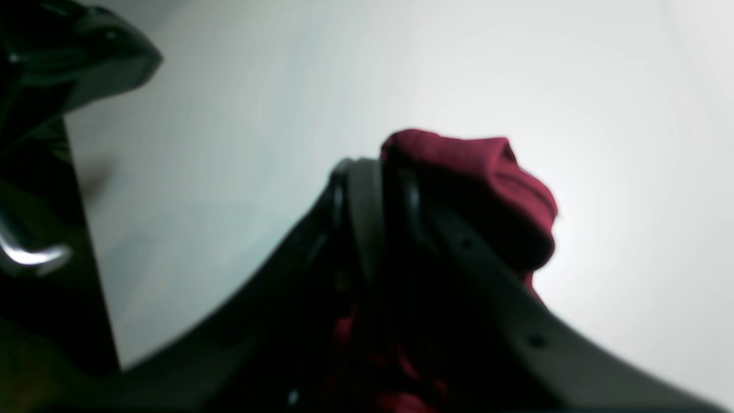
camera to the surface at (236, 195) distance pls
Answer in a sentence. In this image, the depth of the surface at (236, 195) is roughly 248 mm.
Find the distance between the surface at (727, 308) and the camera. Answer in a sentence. From the lens, the surface at (727, 308) is about 210 mm away.
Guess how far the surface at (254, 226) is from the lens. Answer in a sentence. The photo places the surface at (254, 226) at a depth of 239 mm.
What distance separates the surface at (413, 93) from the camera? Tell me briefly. The surface at (413, 93) is at a depth of 286 mm.
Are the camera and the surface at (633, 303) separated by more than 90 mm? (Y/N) Y.
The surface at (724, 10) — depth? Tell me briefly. The camera depth at the surface at (724, 10) is 330 mm.
